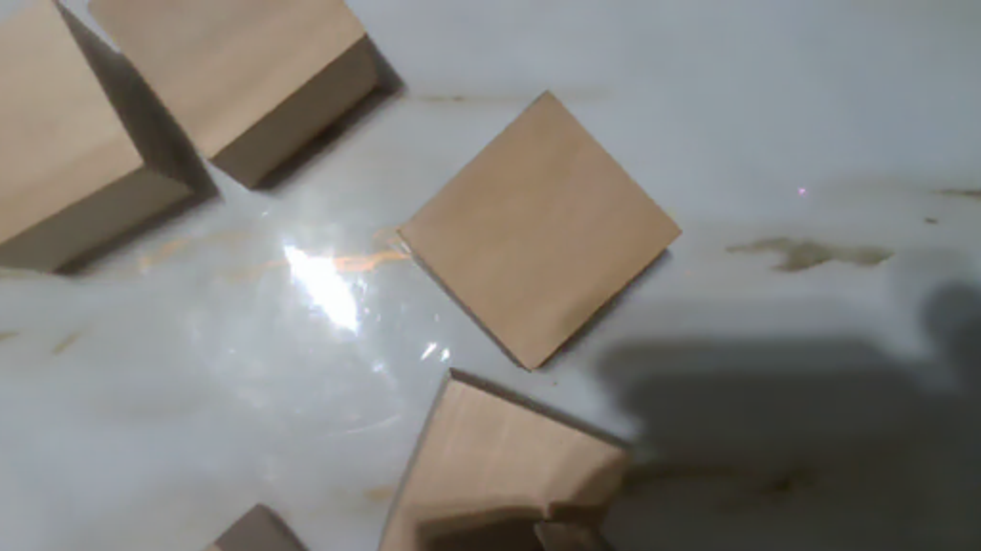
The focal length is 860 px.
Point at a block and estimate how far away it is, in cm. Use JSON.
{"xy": [542, 230], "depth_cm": 25.2}
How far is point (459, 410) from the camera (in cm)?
25.3
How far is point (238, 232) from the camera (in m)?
0.312
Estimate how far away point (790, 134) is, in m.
0.305
